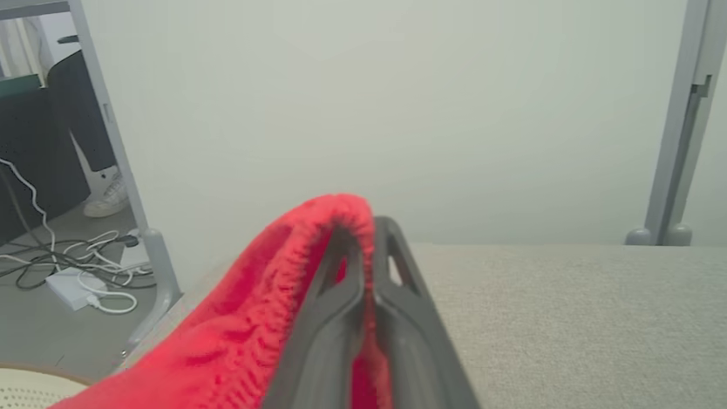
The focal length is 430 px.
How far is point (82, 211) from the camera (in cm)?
167.5
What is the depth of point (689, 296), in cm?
37.7
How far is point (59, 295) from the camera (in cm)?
113.9
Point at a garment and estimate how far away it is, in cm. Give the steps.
Position in the image: (68, 76)
Edges: (61, 60), (98, 171)
Apparent size = √((98 - 61)² + (171 - 60)²) = 117 px
Real size ≈ 40.1 cm
Depth = focal length × real size / apparent size = 430 × 40.1 / 117 = 147.4 cm
